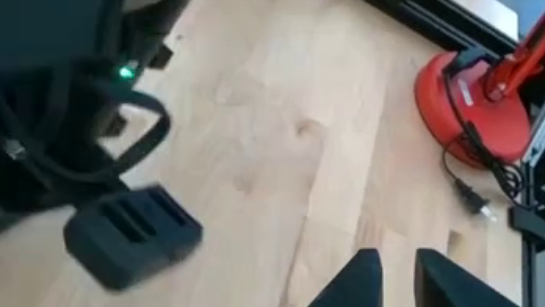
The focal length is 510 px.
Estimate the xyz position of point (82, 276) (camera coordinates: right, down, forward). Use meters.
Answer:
(-0.116, 0.077, 0.332)

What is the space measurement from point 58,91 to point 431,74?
0.42 metres

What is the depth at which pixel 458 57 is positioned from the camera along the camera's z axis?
1.671ft

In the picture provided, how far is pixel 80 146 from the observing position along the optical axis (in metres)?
0.22

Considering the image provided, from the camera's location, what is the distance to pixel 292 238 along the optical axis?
1.307 feet

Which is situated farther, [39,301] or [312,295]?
[312,295]

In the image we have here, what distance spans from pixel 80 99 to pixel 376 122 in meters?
0.34

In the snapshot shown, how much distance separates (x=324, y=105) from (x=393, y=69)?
0.12 metres

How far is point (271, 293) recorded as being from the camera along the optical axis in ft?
1.21

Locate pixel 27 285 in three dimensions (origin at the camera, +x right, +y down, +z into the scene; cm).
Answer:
(-14.3, 7.9, 32.0)

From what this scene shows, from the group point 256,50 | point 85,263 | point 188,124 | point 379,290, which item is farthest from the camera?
point 256,50

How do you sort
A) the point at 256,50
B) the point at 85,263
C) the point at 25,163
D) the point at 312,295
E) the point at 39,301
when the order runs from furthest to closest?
the point at 256,50
the point at 312,295
the point at 39,301
the point at 25,163
the point at 85,263

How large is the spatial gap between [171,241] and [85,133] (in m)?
0.06

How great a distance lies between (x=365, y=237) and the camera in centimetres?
42.4

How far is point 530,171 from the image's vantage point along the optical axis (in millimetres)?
552

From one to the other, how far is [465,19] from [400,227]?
0.32m

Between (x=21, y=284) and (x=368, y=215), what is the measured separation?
0.26 metres

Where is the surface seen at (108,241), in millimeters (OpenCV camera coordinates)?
(-60, 33, 198)

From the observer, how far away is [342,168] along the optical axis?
1.488 feet

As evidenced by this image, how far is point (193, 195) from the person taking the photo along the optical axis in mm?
388

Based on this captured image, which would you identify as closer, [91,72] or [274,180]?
[91,72]

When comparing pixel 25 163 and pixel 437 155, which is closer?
pixel 25 163

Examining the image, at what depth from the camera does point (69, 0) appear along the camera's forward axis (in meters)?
0.14
